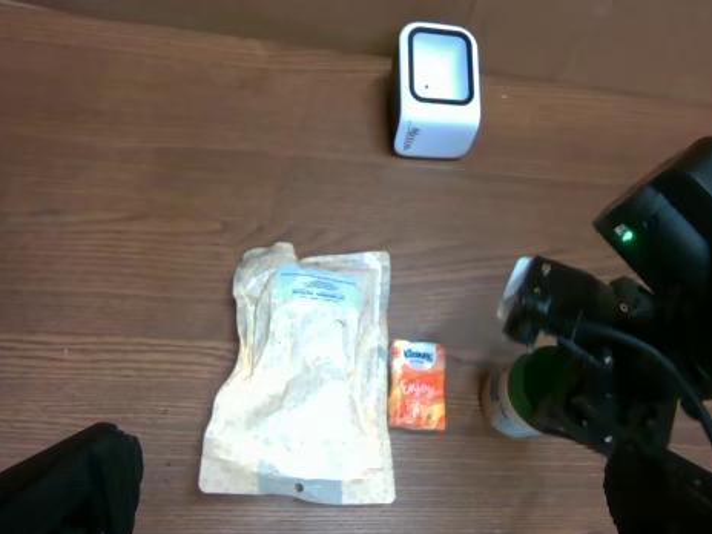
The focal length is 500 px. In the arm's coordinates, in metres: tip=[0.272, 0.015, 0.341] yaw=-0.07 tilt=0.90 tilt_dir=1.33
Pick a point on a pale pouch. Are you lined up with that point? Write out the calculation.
Pale pouch: pixel (296, 444)
Spot straight below the gripper: (282, 491)
Offset right in the picture ≈ 0.010 m
Offset up in the picture ≈ 0.036 m
Picture right, in the arm's axes = (cos(yaw), sin(yaw)) = (cos(-0.07), sin(-0.07)) = (0.998, -0.070)
Picture up, in the arm's axes = (-sin(yaw), cos(yaw)) = (0.070, 0.998)
Move = offset right × picture right + offset up × picture up = 0.010 × (0.998, -0.070) + 0.036 × (0.070, 0.998) = (0.013, 0.035) m
New position = tip + move = (0.272, 0.015) + (0.013, 0.035) = (0.285, 0.050) m
Distance to move = √(0.013² + 0.035²) = 0.037 m
Lined up (within 0.02 m)? 0.037 ≥ 0.02, so no
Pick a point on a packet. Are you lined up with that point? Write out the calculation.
Packet: pixel (416, 405)
Spot straight below the gripper: (282, 491)
Offset right in the picture ≈ 0.110 m
Offset up in the picture ≈ 0.069 m
Picture right, in the arm's axes = (cos(yaw), sin(yaw)) = (cos(-0.07), sin(-0.07)) = (0.998, -0.070)
Picture up, in the arm's axes = (-sin(yaw), cos(yaw)) = (0.070, 0.998)
Move = offset right × picture right + offset up × picture up = 0.110 × (0.998, -0.070) + 0.069 × (0.070, 0.998) = (0.115, 0.061) m
New position = tip + move = (0.272, 0.015) + (0.115, 0.061) = (0.387, 0.076) m
Distance to move = √(0.115² + 0.061²) = 0.130 m
Lined up (within 0.02 m)? 0.130 ≥ 0.02, so no
